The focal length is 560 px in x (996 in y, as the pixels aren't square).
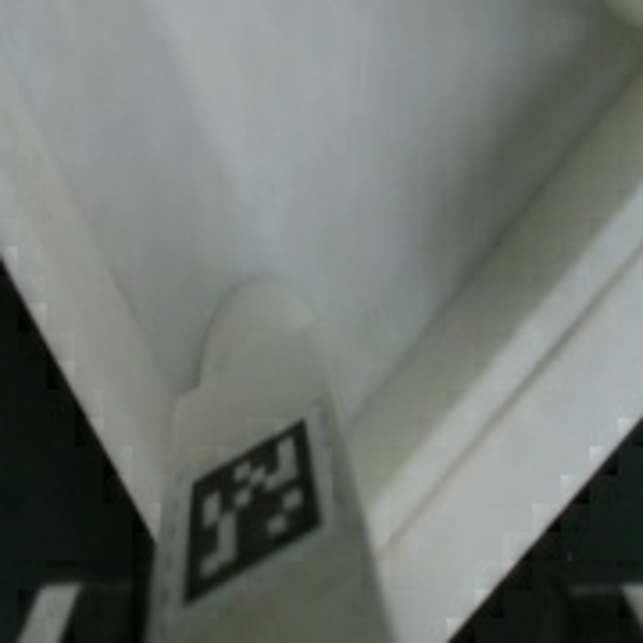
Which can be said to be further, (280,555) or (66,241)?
(66,241)

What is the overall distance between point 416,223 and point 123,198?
72 mm

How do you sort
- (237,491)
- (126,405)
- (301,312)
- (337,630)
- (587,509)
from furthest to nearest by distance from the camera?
(587,509) → (301,312) → (126,405) → (237,491) → (337,630)

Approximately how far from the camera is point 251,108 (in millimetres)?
134

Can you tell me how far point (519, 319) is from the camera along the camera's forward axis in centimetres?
12.7

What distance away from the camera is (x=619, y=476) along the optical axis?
167 millimetres

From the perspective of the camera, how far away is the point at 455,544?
132mm

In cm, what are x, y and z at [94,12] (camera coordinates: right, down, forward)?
(-5.1, -3.9, 12.6)

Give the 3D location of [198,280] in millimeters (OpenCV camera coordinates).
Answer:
(-31, -6, 140)

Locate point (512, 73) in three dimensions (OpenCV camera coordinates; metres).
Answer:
(0.047, -0.034, 0.140)

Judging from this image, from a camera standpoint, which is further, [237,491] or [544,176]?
[544,176]

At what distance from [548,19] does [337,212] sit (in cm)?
5.7

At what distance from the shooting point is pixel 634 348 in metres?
0.13

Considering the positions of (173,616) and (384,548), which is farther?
(384,548)

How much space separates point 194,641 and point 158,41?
8.3 centimetres

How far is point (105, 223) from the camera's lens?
13.4 cm

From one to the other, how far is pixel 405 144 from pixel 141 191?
65mm

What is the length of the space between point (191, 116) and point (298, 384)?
5.1 centimetres

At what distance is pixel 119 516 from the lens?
0.487 ft

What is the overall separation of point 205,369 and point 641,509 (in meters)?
0.13

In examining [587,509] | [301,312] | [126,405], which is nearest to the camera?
[126,405]

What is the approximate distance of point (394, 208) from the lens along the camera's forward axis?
143mm

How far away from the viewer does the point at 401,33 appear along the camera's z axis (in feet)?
0.44
